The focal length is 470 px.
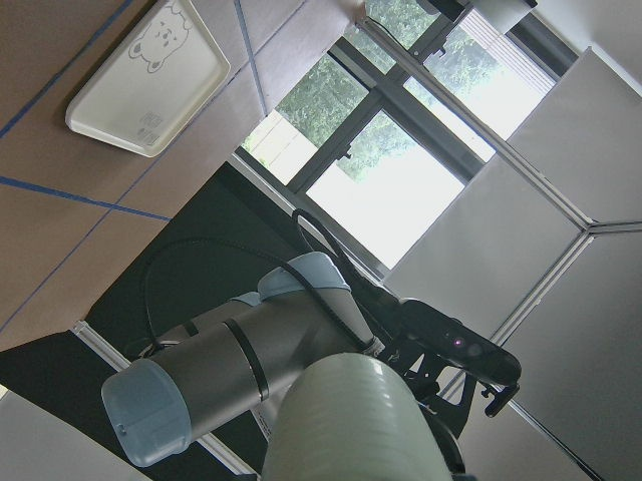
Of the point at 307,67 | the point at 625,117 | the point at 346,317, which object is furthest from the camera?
the point at 625,117

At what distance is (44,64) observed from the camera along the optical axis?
1.580ft

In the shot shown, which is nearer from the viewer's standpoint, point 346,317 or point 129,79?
point 346,317

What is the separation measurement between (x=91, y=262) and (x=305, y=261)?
758 mm

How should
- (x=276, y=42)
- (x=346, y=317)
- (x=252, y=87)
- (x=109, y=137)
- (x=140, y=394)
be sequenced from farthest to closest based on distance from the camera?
(x=252, y=87), (x=276, y=42), (x=109, y=137), (x=346, y=317), (x=140, y=394)

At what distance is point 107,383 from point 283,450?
0.996 feet

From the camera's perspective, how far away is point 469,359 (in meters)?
0.35

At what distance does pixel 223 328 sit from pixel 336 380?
28.2 cm

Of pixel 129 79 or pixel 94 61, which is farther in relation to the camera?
pixel 129 79

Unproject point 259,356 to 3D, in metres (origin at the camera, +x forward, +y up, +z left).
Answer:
(0.392, -0.095, 0.052)

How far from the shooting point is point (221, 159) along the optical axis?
1.28 metres

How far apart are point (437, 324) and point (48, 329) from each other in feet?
3.56

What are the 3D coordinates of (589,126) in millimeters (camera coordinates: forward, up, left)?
(2481, 622, -1428)

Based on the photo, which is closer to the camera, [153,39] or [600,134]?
[153,39]

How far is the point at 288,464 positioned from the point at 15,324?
3.366 feet

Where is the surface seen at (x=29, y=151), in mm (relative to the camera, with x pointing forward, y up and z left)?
(567, 112, 356)

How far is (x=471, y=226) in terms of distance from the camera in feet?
7.78

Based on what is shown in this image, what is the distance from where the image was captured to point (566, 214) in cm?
139.2

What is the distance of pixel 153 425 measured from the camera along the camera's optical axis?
1.161 ft

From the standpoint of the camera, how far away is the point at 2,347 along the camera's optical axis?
3.176 feet

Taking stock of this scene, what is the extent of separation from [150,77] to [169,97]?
0.09 m

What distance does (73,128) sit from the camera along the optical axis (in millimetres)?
585

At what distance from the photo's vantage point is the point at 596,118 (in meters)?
2.48
